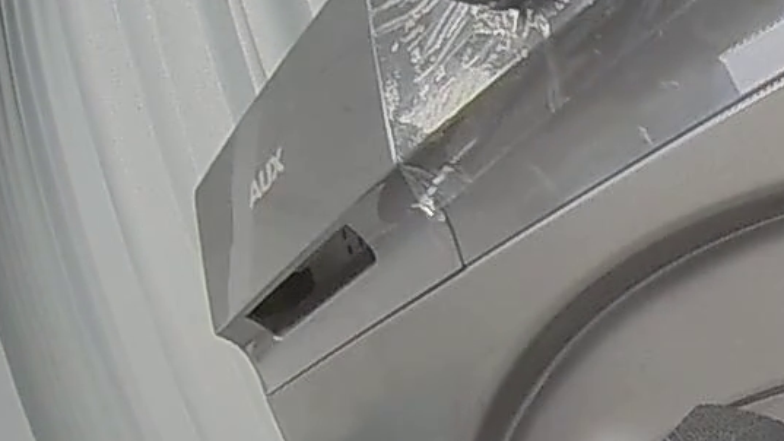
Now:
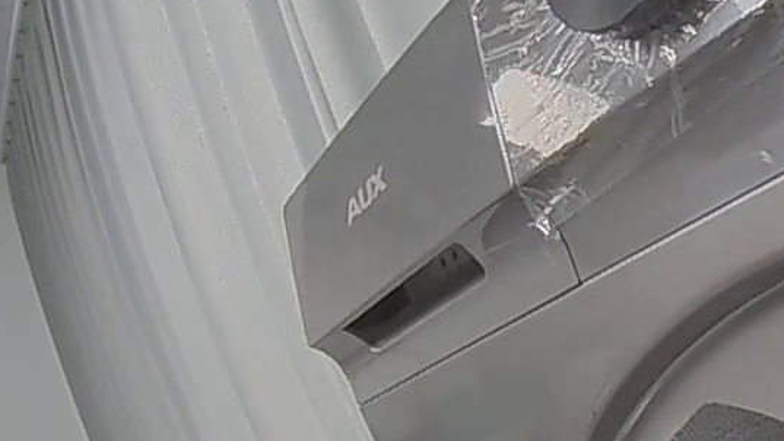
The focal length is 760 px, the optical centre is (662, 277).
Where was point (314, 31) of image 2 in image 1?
[259, 19]
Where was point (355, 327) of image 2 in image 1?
[258, 314]
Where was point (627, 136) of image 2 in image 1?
[505, 111]
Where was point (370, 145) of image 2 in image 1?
[272, 125]
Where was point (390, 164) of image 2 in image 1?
[288, 144]
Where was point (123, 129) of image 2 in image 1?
[71, 118]
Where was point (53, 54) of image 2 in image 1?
[4, 41]
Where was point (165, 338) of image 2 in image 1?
[109, 332]
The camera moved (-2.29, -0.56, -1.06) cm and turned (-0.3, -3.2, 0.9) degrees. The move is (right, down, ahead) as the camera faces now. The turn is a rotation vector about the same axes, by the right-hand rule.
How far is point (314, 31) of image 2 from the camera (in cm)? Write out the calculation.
In image 1: (259, 19)
Lens distortion: too large to triangulate
Depth ≈ 119.7 cm
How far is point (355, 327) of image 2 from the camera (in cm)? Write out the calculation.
In image 1: (258, 314)
Lens distortion: too large to triangulate
Depth ≈ 36.1 cm
